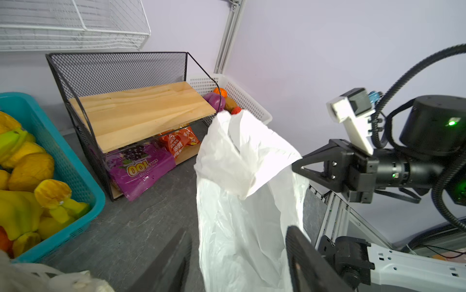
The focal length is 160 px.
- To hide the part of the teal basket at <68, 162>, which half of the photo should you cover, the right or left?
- Left.
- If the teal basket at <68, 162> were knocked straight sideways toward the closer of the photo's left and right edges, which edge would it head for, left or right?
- Left.
